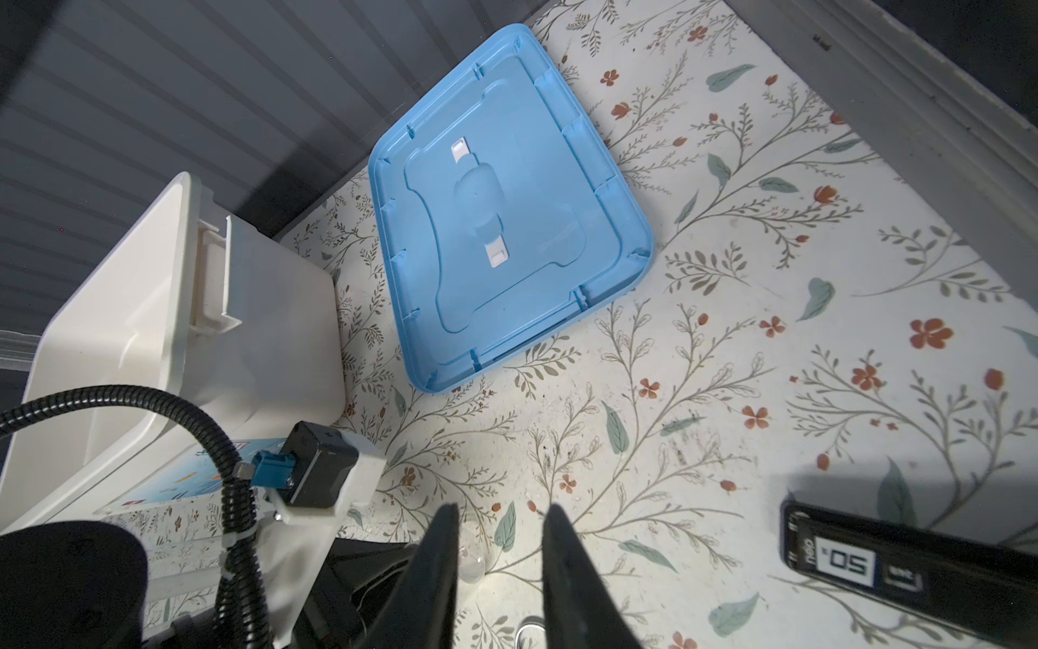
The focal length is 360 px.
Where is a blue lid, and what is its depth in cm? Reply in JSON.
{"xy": [517, 233], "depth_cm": 33.9}
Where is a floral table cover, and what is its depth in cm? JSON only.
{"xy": [812, 359], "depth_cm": 21.5}
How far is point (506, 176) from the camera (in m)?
0.363
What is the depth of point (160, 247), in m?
0.384
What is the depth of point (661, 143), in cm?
29.7
